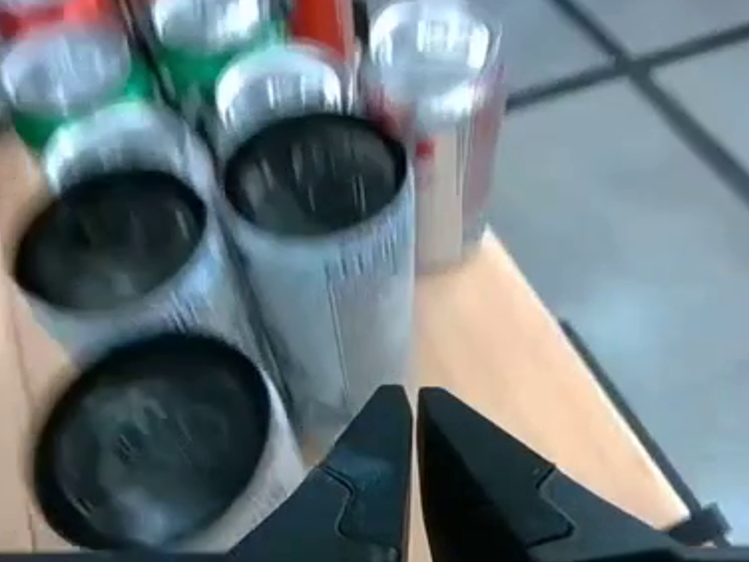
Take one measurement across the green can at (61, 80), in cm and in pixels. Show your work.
Physical span ≈ 5.7 cm
Opposite edges: (2, 107), (130, 50)
Span in pixels = sqrt((130 - 2)^2 + (107 - 50)^2) = 140 px
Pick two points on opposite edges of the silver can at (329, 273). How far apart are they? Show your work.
Physical span ≈ 4.9 cm
Opposite edges: (258, 298), (412, 244)
Span in pixels = sqrt((412 - 258)^2 + (298 - 244)^2) = 163 px
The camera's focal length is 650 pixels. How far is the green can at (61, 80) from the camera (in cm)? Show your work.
Depth = focal length * physical span / span in pixels = 650 * 5.7 / 140 = 26.5 cm
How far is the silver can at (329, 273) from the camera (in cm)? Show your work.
Depth = focal length * physical span / span in pixels = 650 * 4.9 / 163 = 19.5 cm
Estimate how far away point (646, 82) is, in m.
1.863
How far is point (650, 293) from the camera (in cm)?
147.6
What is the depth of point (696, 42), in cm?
194.8
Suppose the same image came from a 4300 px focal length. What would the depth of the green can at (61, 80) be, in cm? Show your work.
Depth = focal length * physical span / span in pixels = 4300 * 5.7 / 140 = 175.1 cm
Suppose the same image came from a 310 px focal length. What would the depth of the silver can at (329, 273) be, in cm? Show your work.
Depth = focal length * physical span / span in pixels = 310 * 4.9 / 163 = 9.3 cm
